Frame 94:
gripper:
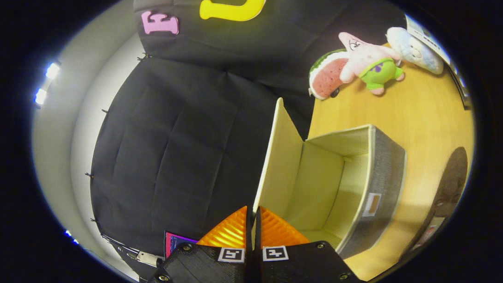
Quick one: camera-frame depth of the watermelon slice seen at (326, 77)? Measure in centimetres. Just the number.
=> 45.6
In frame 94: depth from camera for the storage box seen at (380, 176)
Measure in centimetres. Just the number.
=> 14.9
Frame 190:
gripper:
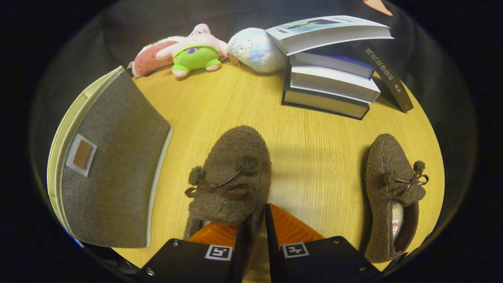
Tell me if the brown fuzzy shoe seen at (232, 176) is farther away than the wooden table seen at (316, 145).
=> No
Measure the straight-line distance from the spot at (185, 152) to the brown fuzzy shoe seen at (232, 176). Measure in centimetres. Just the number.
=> 15.0
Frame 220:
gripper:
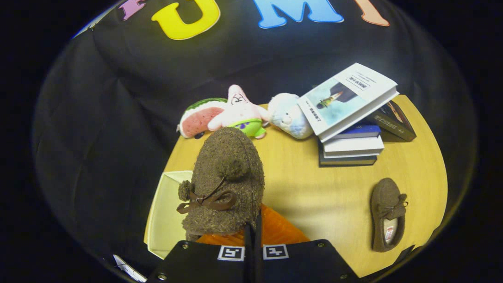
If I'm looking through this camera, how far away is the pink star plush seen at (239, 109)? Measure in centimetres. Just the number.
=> 51.0
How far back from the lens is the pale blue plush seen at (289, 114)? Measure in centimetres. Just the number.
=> 44.7
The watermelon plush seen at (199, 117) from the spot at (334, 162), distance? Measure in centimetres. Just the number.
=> 52.7
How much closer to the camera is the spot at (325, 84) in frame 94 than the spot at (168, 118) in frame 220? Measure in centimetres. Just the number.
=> 42.2
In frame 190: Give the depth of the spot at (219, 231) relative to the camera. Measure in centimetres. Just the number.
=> 9.2
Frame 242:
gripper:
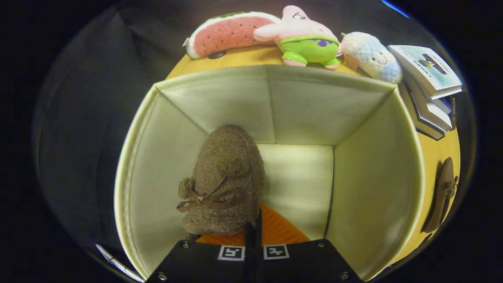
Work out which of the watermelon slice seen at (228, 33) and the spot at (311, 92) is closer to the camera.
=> spot at (311, 92)
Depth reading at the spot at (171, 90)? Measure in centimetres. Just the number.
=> 11.7
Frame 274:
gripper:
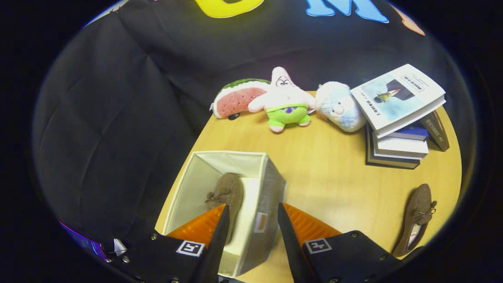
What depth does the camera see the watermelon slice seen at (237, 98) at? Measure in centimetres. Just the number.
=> 55.2
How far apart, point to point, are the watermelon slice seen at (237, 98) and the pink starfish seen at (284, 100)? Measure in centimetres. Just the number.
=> 20.2
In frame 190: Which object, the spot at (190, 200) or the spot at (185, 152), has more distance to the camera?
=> spot at (185, 152)
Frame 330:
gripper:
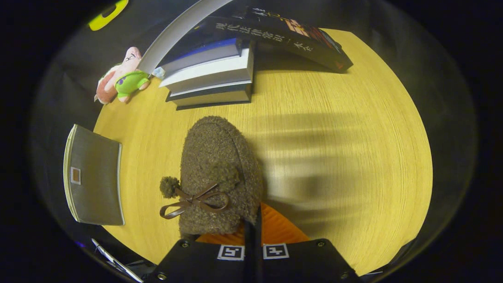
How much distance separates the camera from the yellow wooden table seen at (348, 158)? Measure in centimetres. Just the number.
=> 19.5
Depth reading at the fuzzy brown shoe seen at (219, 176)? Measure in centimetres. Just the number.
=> 11.1
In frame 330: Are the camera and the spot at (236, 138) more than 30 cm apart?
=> No
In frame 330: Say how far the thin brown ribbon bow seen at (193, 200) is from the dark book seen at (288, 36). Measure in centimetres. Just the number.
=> 26.9
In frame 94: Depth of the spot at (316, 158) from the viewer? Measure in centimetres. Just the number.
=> 34.1
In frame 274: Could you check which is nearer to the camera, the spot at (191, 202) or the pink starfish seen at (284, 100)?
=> spot at (191, 202)
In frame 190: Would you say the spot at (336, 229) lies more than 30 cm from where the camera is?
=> No
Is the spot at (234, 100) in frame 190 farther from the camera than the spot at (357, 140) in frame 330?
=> Yes
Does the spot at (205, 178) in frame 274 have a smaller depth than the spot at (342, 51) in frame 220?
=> Yes
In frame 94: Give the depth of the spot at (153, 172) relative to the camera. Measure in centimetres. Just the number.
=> 77.8
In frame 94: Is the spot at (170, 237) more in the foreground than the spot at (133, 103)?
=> Yes
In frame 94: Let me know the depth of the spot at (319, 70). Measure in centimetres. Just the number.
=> 46.8
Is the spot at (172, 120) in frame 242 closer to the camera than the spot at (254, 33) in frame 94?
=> Yes
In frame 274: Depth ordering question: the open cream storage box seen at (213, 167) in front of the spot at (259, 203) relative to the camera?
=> No
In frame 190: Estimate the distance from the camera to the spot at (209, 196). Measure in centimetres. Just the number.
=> 11.1
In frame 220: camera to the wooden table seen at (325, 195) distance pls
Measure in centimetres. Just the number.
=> 34.1
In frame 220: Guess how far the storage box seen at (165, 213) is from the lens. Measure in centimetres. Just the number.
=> 32.5
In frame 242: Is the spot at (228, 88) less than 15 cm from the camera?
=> Yes
